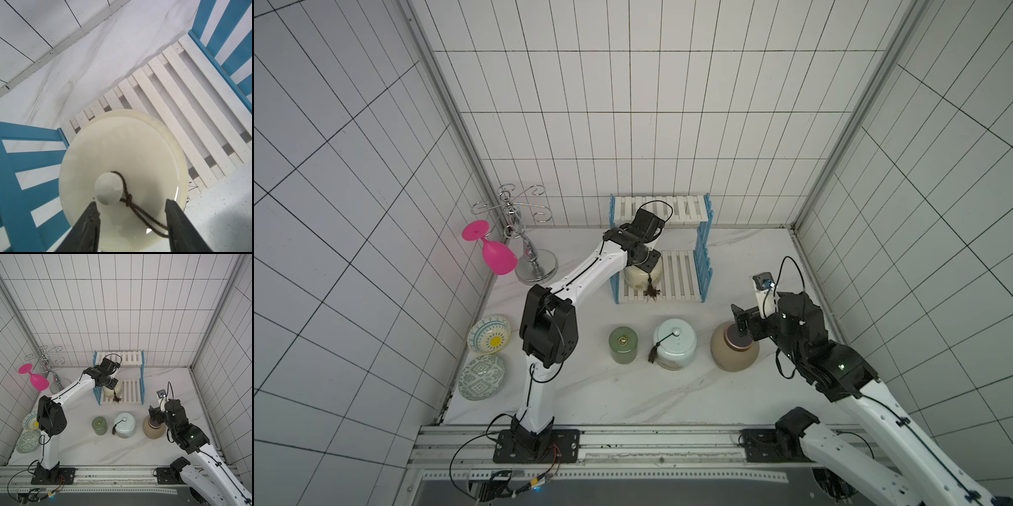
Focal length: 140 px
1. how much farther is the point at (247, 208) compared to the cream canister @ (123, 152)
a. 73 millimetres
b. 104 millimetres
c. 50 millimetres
b.
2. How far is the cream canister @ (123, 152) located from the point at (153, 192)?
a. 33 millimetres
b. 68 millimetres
a.
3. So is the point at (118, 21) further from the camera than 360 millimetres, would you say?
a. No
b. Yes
a.
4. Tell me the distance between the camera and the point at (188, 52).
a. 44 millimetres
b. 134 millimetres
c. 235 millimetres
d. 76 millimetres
c.
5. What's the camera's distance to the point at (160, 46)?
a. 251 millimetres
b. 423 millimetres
a.
